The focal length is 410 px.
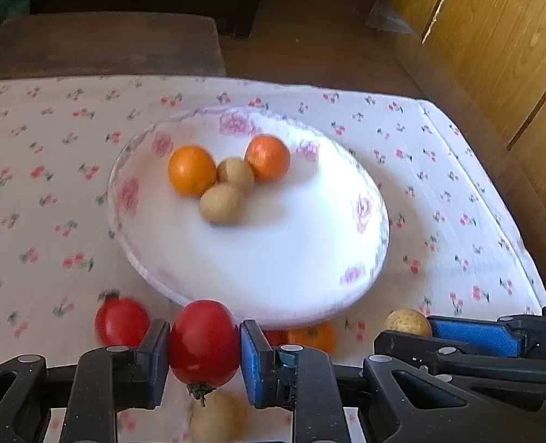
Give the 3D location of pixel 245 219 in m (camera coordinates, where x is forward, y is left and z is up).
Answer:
(0.279, 0.018, 0.001)

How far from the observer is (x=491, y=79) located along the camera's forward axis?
0.79m

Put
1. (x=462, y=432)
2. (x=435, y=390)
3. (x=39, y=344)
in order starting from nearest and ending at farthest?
(x=462, y=432) < (x=435, y=390) < (x=39, y=344)

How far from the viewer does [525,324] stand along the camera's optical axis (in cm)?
15.6

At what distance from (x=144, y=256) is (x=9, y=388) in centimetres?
14.6

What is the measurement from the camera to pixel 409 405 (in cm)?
7.4

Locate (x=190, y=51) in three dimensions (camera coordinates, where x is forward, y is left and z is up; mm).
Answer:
(415, 85, 188)

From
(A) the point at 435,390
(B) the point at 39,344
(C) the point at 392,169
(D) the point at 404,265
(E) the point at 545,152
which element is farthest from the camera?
(E) the point at 545,152

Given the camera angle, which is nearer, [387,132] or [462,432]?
[462,432]

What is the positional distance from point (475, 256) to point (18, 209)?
1.166 ft

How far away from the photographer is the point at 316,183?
1.025 feet

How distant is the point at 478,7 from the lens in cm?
78.0

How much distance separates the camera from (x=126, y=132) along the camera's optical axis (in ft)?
1.04

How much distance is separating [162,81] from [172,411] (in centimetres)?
29.3

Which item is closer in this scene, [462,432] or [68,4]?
[462,432]

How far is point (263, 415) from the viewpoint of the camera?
8.11 inches

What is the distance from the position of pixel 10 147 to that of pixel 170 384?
0.23m

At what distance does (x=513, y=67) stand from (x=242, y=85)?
2.217 ft

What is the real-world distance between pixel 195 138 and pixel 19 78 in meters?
0.20

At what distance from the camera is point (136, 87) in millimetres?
348

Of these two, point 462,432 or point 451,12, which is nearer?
point 462,432

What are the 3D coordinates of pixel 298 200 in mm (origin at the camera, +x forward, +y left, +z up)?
(303, -19, 15)

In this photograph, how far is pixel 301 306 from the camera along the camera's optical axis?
0.23 meters
